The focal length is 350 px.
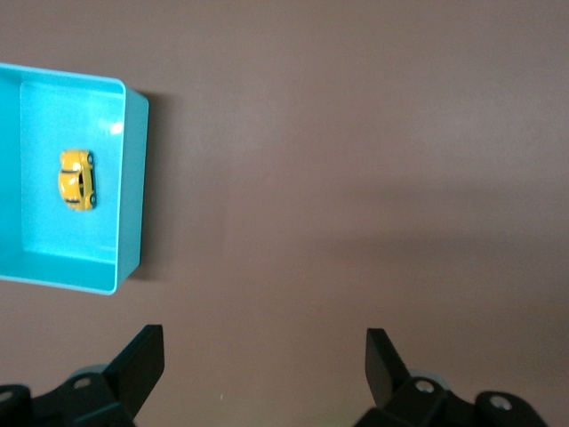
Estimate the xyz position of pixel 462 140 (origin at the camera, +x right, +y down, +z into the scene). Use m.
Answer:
(0.297, -0.131, 0.580)

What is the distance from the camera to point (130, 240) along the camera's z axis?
1.865 feet

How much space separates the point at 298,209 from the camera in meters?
0.606

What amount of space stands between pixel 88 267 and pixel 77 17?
42.0 centimetres

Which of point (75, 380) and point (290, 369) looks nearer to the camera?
point (75, 380)

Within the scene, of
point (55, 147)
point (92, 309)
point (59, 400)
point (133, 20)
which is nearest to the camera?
point (59, 400)

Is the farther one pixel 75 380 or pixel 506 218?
pixel 506 218

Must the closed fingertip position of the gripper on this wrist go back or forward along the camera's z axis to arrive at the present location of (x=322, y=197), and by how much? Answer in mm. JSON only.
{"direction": "forward", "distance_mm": 438}

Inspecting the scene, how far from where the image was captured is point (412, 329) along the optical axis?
25.04 inches

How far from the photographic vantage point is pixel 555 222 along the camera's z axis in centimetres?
59.9

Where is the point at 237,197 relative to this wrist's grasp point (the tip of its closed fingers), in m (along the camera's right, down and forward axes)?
(-0.076, -0.096, 0.441)

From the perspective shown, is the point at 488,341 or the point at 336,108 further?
the point at 488,341

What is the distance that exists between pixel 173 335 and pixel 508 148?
2.254 feet

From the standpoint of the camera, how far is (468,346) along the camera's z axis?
2.094 ft

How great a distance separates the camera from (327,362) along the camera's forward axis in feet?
2.134

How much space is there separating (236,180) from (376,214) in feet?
0.829

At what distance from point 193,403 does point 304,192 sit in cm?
46.7

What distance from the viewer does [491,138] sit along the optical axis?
1.898 feet

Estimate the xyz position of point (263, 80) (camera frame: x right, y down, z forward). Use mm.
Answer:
(-39, -228, 573)

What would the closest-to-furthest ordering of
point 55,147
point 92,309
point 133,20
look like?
1. point 133,20
2. point 55,147
3. point 92,309

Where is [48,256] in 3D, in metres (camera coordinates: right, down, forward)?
(-0.436, 0.072, 0.623)

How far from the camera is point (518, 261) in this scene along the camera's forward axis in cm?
61.1

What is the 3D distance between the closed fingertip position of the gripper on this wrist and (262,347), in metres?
0.519

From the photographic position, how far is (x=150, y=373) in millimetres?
139

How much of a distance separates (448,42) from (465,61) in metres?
0.042

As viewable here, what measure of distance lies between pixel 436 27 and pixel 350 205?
1.046 ft

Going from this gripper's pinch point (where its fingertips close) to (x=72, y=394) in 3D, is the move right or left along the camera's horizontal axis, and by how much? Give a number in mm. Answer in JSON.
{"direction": "left", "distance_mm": 54}
